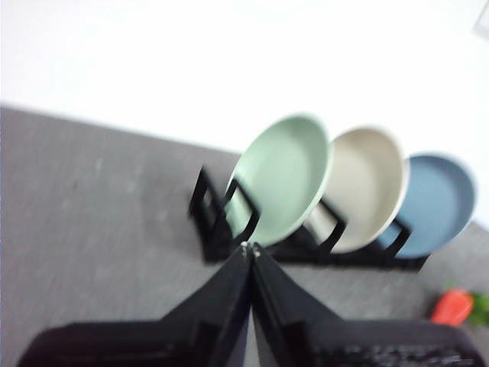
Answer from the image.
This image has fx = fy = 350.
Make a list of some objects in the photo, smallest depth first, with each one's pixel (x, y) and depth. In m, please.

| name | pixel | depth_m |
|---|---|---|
| red vegetable | [455, 305] | 0.485 |
| black dish rack | [206, 207] | 0.490 |
| green plate | [284, 170] | 0.506 |
| beige plate | [367, 182] | 0.538 |
| blue plate | [439, 202] | 0.599 |

